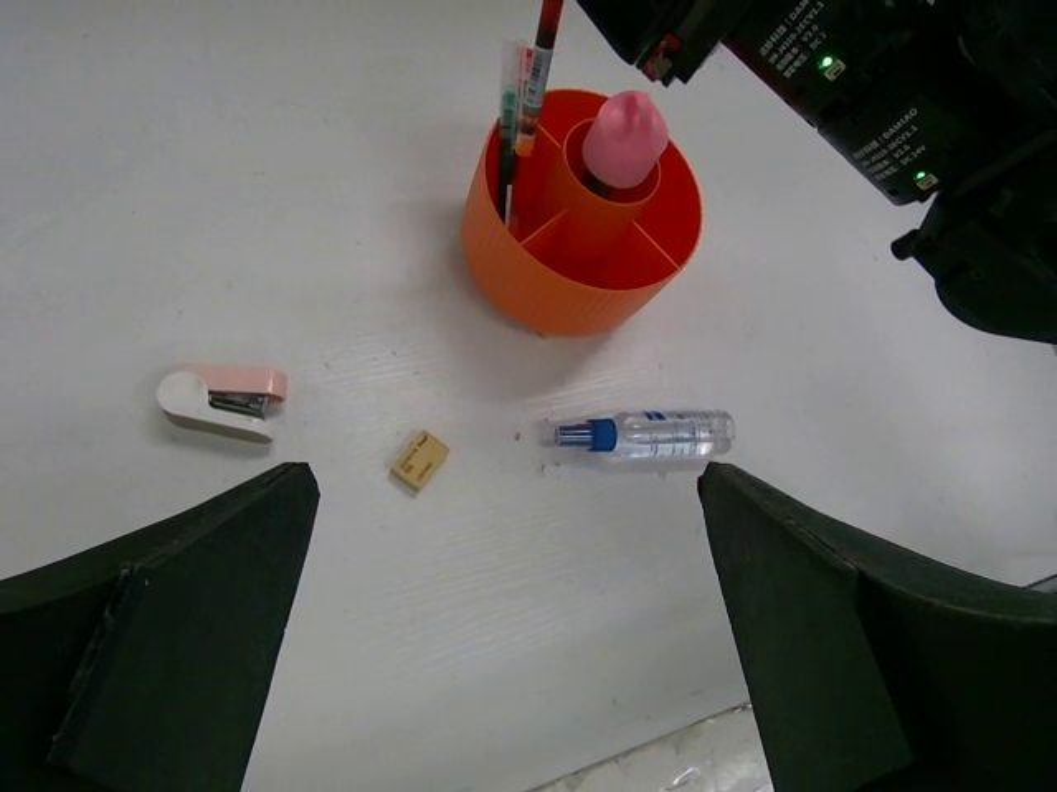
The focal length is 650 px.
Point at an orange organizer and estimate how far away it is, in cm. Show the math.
Position in the image: (582, 259)
Endpoints: (483, 155), (665, 282)
Size in the image = √((665 - 483)² + (282 - 155)²) = 222 px
Actual size ≈ 13.6 cm
Distance = focal length × actual size / size in the image = 650 × 13.6 / 222 = 39.8 cm
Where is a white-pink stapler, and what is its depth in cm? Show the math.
Position in the image: (222, 400)
Endpoints: (218, 433), (224, 367)
Size in the image = √((224 - 218)² + (433 - 367)²) = 66 px
Actual size ≈ 3.7 cm
Distance = focal length × actual size / size in the image = 650 × 3.7 / 66 = 36.4 cm
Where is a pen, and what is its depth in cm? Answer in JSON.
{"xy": [537, 70], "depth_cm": 36.4}
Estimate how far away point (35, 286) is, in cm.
37.1
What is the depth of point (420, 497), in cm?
40.0
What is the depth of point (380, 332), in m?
0.425
